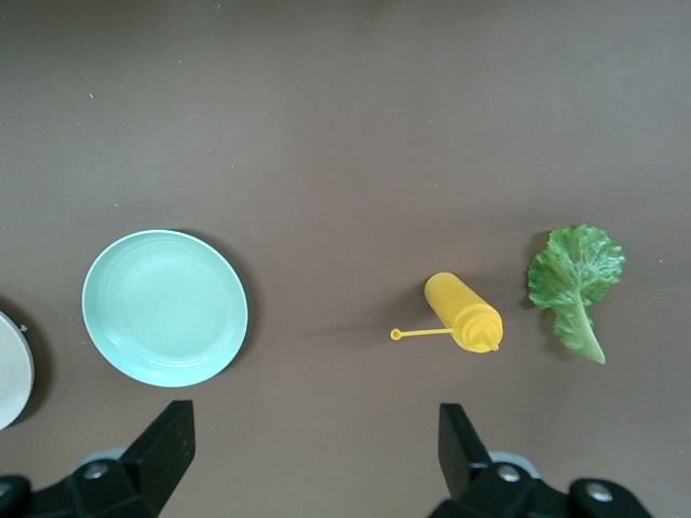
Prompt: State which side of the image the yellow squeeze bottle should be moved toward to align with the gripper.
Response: Left.

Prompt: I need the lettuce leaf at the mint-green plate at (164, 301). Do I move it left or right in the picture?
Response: Left.

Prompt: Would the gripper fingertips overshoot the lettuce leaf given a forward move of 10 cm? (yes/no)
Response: No.

